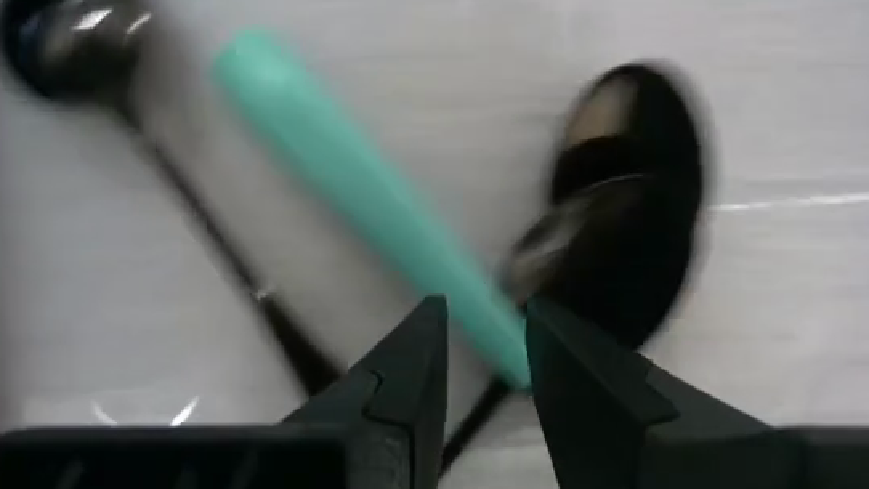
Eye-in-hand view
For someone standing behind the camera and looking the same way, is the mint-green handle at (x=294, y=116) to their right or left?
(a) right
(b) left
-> (b)
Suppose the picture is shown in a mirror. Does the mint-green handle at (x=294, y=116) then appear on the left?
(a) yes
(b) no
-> (b)
